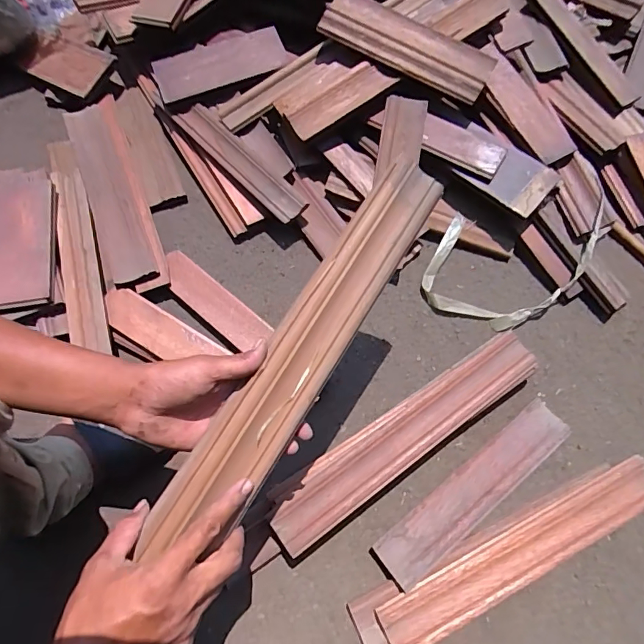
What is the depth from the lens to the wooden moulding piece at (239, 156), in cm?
72.9
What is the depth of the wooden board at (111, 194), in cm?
71.8
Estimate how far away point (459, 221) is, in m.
0.675
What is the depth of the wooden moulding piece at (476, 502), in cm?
59.4
